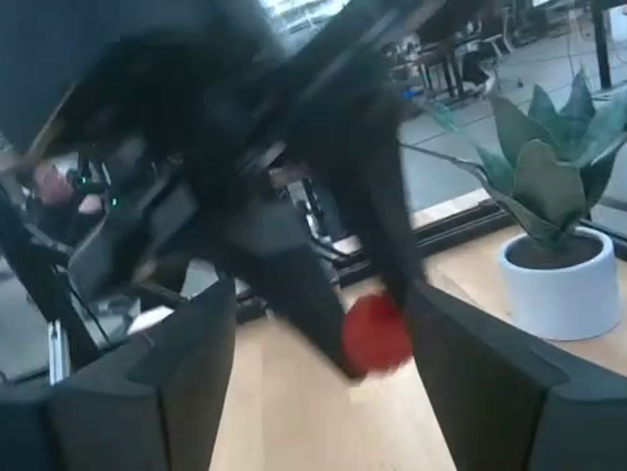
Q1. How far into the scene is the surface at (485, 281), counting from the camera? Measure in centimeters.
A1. 54.3 centimeters.

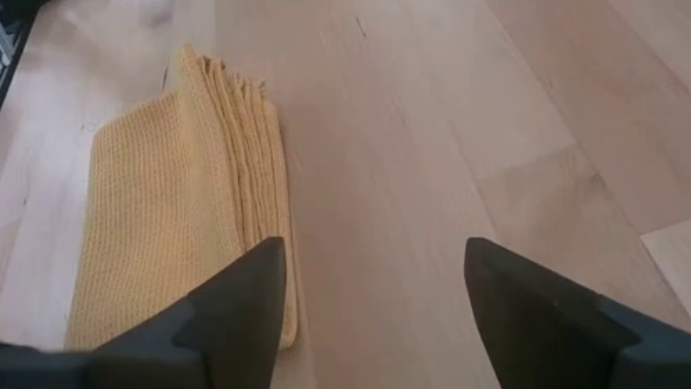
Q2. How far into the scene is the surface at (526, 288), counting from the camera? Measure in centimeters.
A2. 7.6 centimeters.

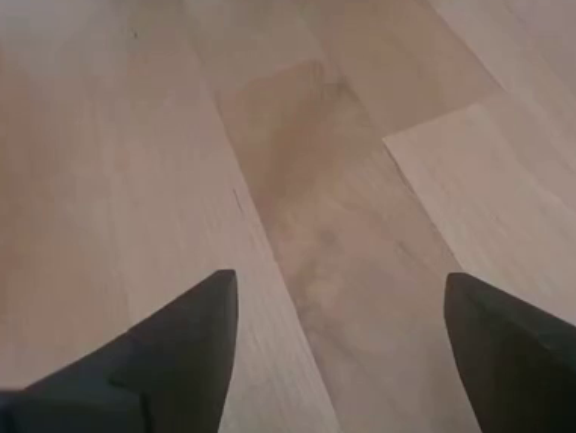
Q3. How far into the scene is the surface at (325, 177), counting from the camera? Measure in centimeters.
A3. 16.0 centimeters.

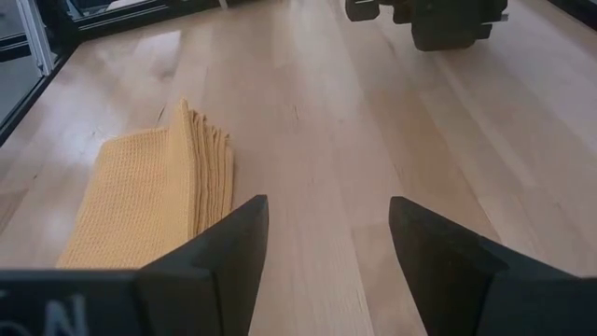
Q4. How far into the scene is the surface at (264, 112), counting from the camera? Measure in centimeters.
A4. 33.0 centimeters.

